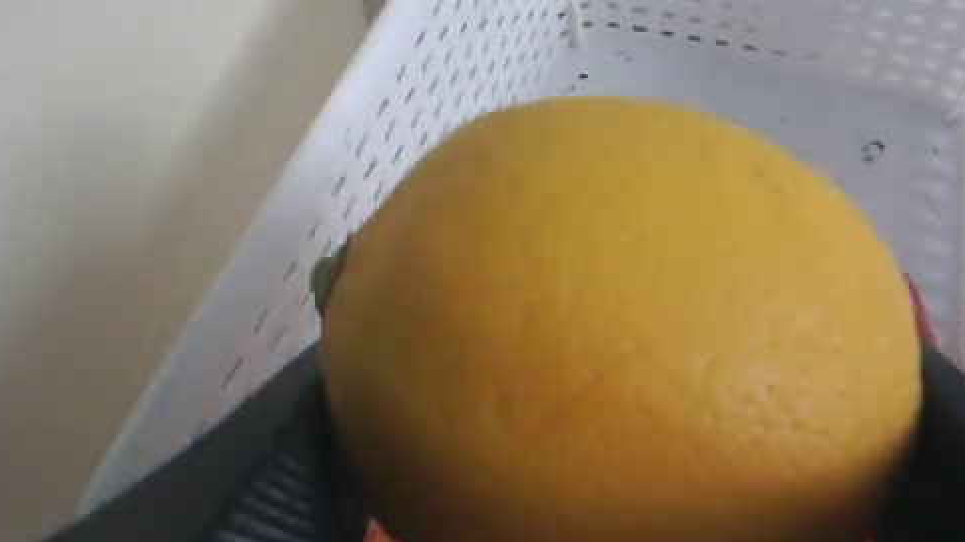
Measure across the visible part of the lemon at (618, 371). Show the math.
Actual span ≈ 5.8 cm
Opposite edges: (324, 371), (919, 371)
Span in the image = 919 − 324 = 595 px
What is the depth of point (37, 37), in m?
0.146
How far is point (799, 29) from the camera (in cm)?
29.2
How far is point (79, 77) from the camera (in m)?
0.159
